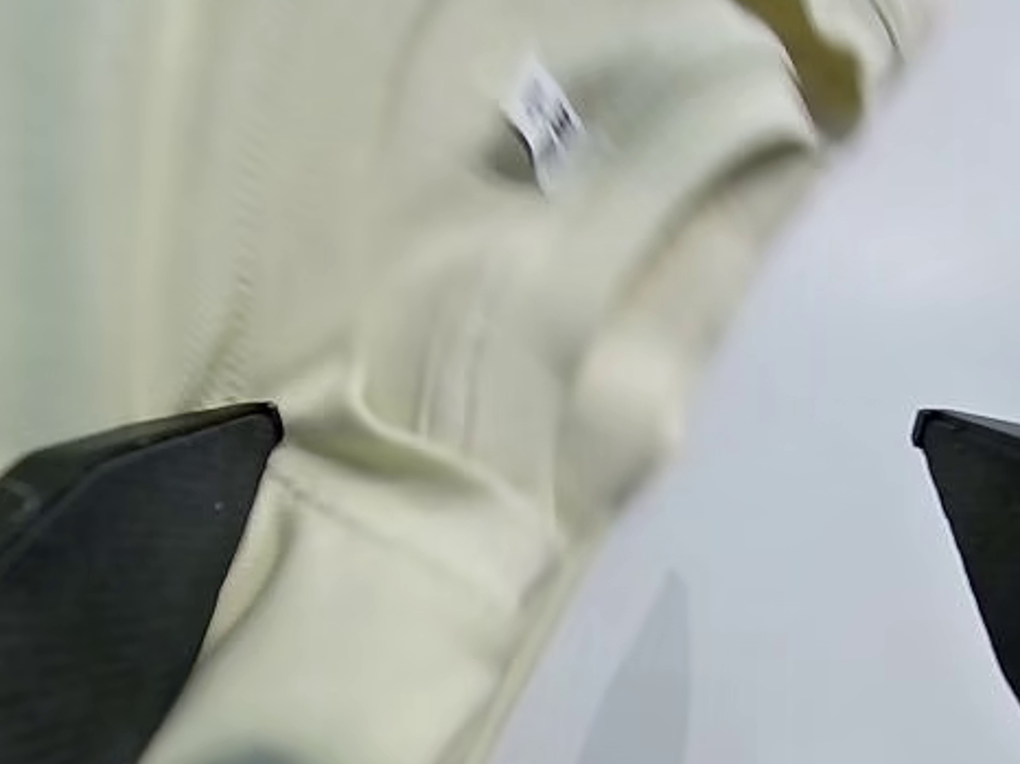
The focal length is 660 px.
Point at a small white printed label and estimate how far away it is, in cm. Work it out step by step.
Location: (539, 108)
Edge pixels: (521, 69), (564, 160)
Span in pixels = √((564 - 521)² + (160 - 69)²) = 101 px
Actual span ≈ 1.8 cm
Distance from the camera = focal length · actual span / span in pixels = 660 · 1.8 / 101 = 11.8 cm
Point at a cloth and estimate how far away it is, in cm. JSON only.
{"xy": [110, 60], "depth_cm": 10.0}
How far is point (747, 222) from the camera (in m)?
0.145
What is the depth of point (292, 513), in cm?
9.3
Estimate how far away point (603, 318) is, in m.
0.118
